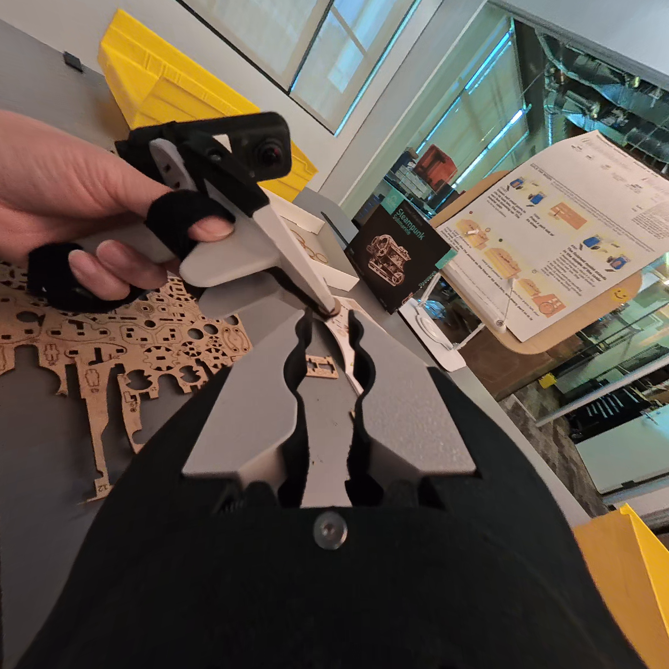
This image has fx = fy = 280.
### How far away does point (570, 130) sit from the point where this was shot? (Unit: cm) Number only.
403

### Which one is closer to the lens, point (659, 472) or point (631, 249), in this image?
point (631, 249)

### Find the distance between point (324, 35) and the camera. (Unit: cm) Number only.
246

